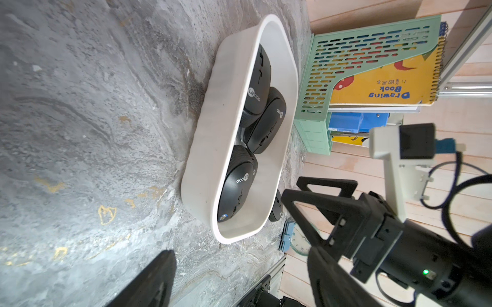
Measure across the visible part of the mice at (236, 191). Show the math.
Real span ≈ 9.0 cm
Endpoints: (229, 219), (247, 149)
Span in the image = √((247 - 229)² + (219 - 149)²) = 72 px
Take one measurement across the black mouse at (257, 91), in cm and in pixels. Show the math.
Real span ≈ 8.6 cm
Endpoints: (250, 124), (266, 54)
Span in the image = √((266 - 250)² + (124 - 54)²) = 72 px
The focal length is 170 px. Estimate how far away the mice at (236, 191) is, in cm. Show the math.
Depth = focal length × real span / span in the image = 170 × 9.0 / 72 = 21.2 cm
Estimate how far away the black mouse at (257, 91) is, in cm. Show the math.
Depth = focal length × real span / span in the image = 170 × 8.6 / 72 = 20.3 cm
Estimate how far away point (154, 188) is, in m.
0.174
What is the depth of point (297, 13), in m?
0.393
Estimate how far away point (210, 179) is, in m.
0.163
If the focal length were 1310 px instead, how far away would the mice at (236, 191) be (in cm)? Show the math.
Depth = focal length × real span / span in the image = 1310 × 9.0 / 72 = 163.8 cm
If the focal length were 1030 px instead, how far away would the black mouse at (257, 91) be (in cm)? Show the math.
Depth = focal length × real span / span in the image = 1030 × 8.6 / 72 = 123.0 cm
